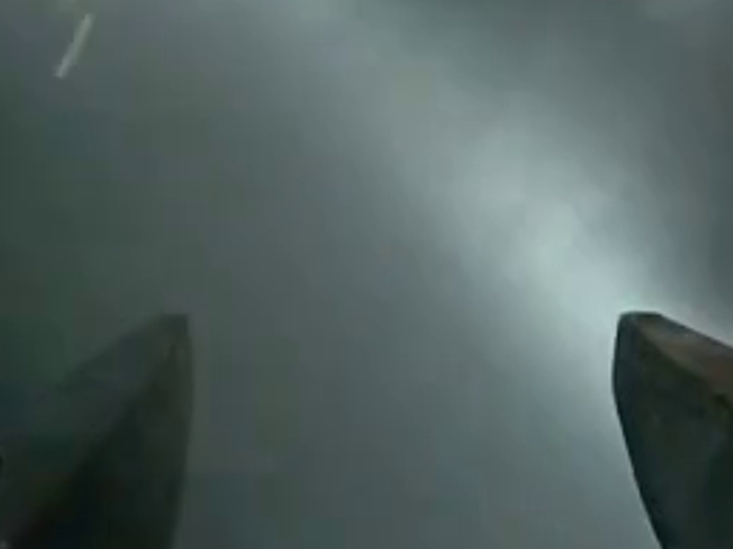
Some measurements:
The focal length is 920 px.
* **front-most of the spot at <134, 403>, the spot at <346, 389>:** the spot at <134, 403>
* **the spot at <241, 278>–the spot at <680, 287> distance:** 16 cm
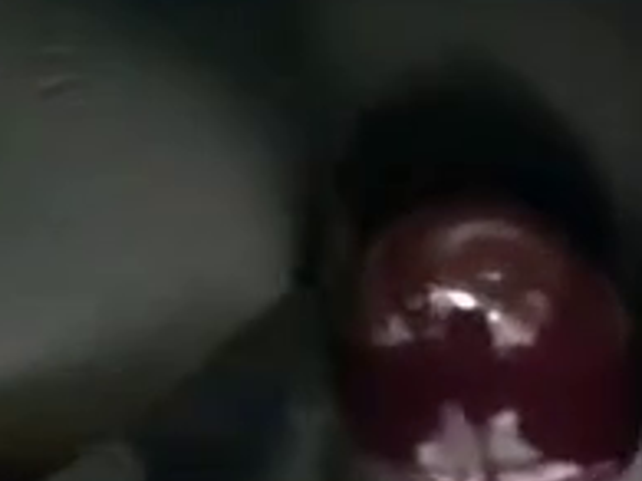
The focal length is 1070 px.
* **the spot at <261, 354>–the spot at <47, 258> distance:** 4 cm
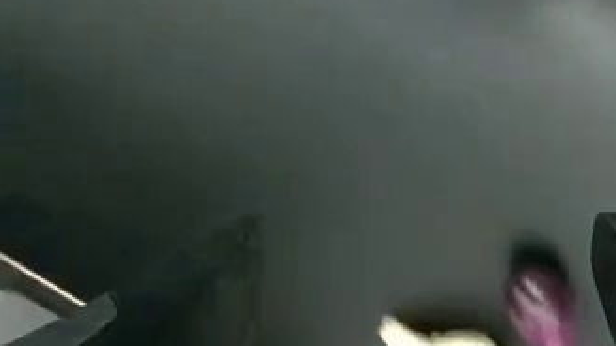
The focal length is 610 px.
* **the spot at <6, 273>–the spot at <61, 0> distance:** 19 cm
